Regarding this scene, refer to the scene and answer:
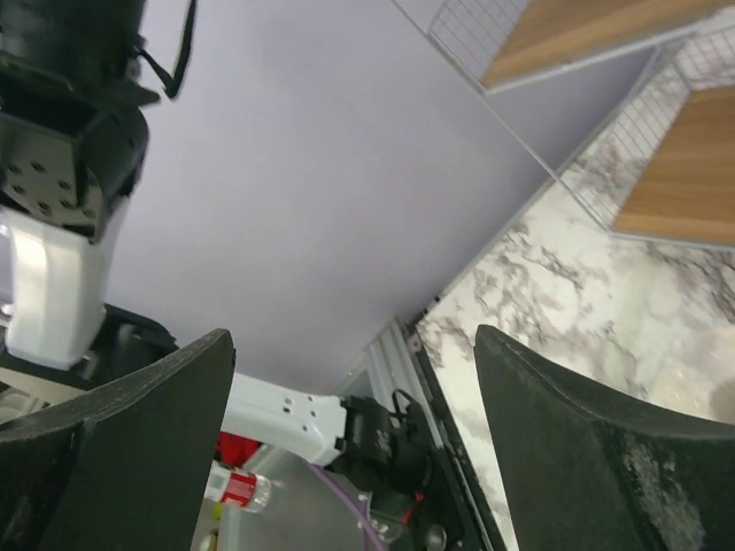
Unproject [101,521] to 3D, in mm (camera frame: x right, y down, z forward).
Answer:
(-46, 42, 76)

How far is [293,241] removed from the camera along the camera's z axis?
0.692 meters

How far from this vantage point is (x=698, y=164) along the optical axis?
18.24 inches

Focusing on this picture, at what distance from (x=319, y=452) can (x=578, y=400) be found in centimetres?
42.7

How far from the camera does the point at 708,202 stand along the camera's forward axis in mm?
436

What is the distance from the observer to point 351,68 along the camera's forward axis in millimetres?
583

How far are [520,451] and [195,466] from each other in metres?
0.081

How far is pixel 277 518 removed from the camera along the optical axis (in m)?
0.780

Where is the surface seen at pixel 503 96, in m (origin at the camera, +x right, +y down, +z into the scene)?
(0.188, -0.255, 0.632)

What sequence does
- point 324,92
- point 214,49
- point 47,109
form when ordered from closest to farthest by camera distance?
point 47,109 → point 214,49 → point 324,92

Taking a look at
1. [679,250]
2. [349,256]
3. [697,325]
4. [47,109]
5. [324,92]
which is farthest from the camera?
[349,256]

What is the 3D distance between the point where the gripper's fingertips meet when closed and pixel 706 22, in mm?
258

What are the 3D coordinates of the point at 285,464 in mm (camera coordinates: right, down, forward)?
(-162, 354, 852)

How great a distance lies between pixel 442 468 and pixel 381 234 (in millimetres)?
350

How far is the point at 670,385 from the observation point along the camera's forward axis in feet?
0.970

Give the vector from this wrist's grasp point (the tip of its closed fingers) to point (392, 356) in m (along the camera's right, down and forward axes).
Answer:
(0.042, 0.111, 0.605)

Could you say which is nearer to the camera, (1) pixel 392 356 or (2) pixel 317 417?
(2) pixel 317 417

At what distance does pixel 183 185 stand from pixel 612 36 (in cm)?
53.6

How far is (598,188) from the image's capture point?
57.7cm

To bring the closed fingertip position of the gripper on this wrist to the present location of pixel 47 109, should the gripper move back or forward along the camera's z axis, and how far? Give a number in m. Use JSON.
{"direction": "forward", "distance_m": 0.070}

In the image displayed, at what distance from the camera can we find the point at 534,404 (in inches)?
3.75

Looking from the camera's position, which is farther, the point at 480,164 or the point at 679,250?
the point at 480,164

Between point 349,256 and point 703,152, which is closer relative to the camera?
point 703,152

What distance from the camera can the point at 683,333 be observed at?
405 millimetres

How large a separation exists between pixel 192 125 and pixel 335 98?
19.2cm

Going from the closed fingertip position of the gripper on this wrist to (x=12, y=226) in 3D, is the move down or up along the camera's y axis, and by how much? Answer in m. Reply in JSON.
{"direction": "up", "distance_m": 0.051}

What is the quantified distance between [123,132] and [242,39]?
0.360 m
